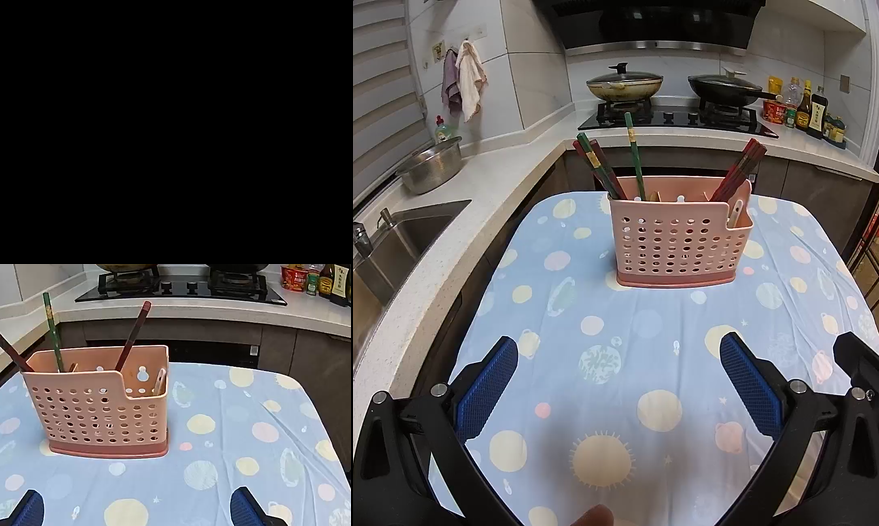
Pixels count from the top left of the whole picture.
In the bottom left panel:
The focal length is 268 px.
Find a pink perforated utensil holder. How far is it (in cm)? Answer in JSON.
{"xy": [100, 402], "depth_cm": 31.8}
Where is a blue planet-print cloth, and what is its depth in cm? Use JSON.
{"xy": [136, 516], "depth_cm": 30.6}
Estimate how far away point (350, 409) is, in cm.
79.7
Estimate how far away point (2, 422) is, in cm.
46.2
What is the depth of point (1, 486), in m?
0.348
